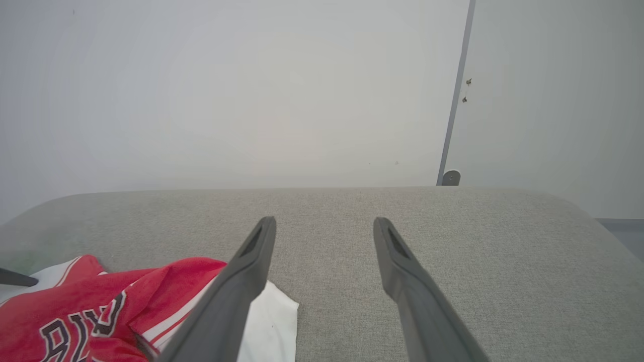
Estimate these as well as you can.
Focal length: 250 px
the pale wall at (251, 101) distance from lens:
54.1 centimeters
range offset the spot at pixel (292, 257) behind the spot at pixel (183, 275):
5.5 centimeters
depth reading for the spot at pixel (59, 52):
51.1 centimeters
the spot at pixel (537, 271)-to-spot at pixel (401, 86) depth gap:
23.0 centimeters
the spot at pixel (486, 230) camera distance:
32.1 centimeters
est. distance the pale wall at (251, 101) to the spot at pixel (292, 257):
37.7 centimeters
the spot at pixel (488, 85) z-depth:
52.1 centimeters
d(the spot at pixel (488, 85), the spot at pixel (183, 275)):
63.6 centimeters
